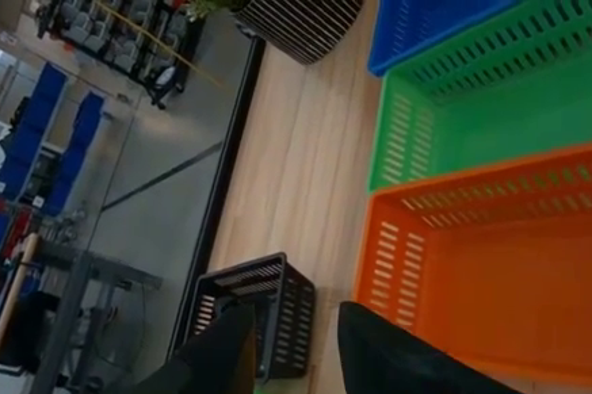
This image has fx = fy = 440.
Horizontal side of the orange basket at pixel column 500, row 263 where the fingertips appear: left
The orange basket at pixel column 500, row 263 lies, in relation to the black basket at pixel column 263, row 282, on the right side of it in the image.
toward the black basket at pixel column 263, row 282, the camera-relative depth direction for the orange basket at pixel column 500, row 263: farther
